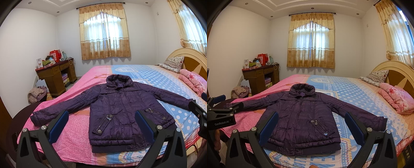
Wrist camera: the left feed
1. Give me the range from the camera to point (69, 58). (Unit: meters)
2.151m
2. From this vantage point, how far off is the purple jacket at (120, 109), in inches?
15.7in
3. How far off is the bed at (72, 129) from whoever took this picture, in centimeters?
34.1cm
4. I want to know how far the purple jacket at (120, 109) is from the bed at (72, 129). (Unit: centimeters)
26.7cm
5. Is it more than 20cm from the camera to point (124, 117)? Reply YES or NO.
YES
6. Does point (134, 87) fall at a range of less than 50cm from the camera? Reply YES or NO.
NO
